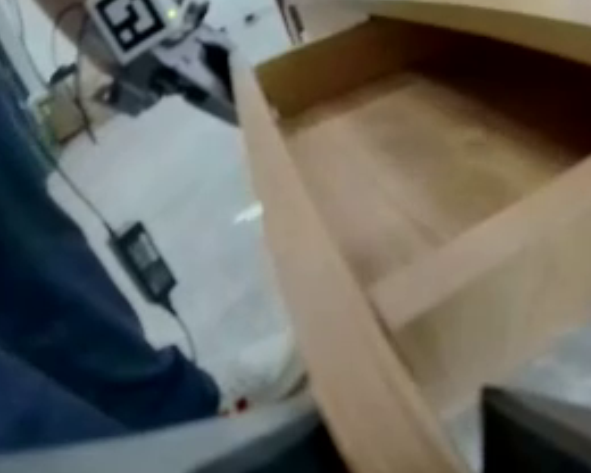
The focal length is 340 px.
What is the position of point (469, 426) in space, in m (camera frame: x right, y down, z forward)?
(0.212, 0.259, 0.376)

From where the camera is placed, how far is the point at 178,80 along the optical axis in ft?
1.07

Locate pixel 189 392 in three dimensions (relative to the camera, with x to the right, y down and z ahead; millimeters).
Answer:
(-157, 215, 482)

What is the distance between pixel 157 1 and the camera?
263 mm

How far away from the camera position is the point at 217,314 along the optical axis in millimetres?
814

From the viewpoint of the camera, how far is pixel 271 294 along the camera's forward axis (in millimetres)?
769

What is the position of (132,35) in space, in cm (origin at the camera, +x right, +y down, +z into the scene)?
(-14.9, -16.6, 27.7)

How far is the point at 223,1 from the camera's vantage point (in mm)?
5125

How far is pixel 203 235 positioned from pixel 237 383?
1.966 feet

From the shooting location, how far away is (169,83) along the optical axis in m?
0.33

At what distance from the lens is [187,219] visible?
1.19 metres

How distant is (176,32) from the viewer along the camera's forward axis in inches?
12.05

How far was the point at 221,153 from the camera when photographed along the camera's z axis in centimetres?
143.8
